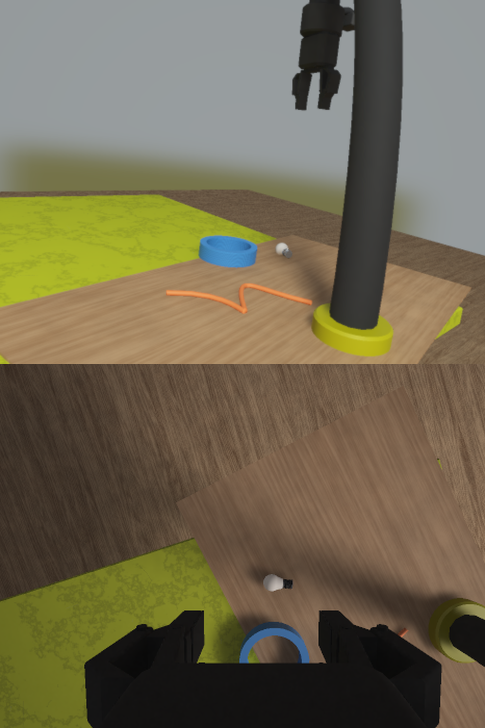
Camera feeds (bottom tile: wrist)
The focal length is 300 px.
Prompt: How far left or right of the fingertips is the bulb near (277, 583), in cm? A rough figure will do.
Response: 2 centimeters to the right

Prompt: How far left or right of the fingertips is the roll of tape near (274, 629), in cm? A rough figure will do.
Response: 2 centimeters to the right

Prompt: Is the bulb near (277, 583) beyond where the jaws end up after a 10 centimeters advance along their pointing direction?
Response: yep

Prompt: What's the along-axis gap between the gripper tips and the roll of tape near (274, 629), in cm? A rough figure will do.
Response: 25 centimeters

